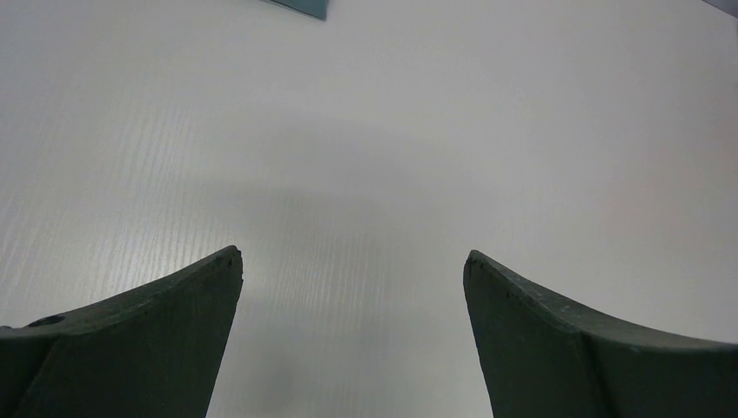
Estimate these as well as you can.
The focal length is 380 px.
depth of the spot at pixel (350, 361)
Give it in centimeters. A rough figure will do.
26 centimeters
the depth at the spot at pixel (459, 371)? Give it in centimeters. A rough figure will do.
29 centimeters
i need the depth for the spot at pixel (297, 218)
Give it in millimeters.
276 millimeters
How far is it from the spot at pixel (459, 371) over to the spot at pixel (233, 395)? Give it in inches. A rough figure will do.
7 inches
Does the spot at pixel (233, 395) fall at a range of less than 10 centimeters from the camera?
no
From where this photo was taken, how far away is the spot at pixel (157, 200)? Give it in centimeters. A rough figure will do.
25 centimeters
